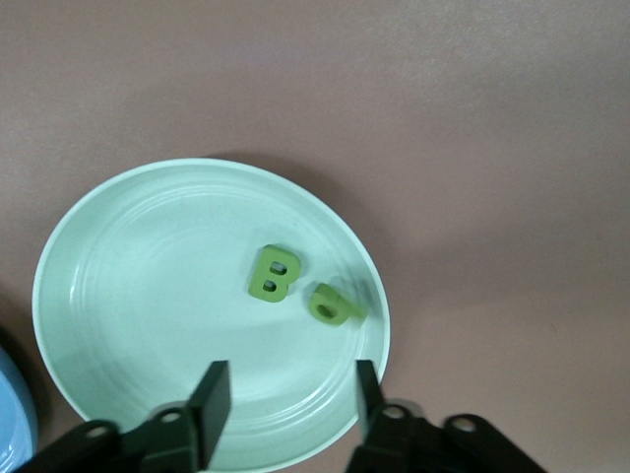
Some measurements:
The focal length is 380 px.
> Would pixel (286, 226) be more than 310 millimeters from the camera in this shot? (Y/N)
N.
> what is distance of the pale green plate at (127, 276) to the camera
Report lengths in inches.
8.8 inches.
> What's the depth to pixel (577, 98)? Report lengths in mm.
200 millimeters.
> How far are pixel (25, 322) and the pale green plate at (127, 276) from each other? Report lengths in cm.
8.4 centimeters.
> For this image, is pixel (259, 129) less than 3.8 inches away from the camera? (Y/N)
N.
